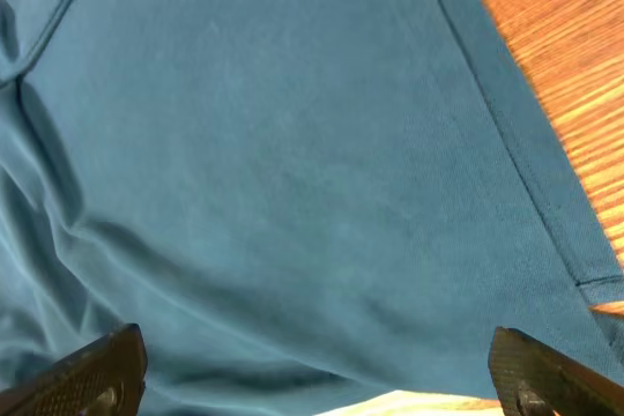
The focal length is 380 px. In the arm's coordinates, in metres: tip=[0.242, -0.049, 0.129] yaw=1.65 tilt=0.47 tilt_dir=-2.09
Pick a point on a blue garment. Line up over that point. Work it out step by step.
Blue garment: pixel (268, 180)
Spot straight below the gripper: (418, 227)
Gap right in the picture: about -0.104 m
Gap up in the picture: about 0.023 m
Picture right, in the arm's axes = (cos(yaw), sin(yaw)) = (cos(1.65), sin(1.65)) = (-0.079, 0.997)
Picture up, in the arm's axes = (-sin(yaw), cos(yaw)) = (-0.997, -0.079)
Move = gap right * picture right + gap up * picture up = -0.104 * (-0.079, 0.997) + 0.023 * (-0.997, -0.079) = (-0.015, -0.106) m
Target = tip + move = (0.242, -0.049) + (-0.015, -0.106) = (0.227, -0.155) m
Distance to move = sqrt((-0.015)^2 + (-0.106)^2) = 0.107 m
Lined up before moving (within 0.02 m)? 0.107 >= 0.02, so no
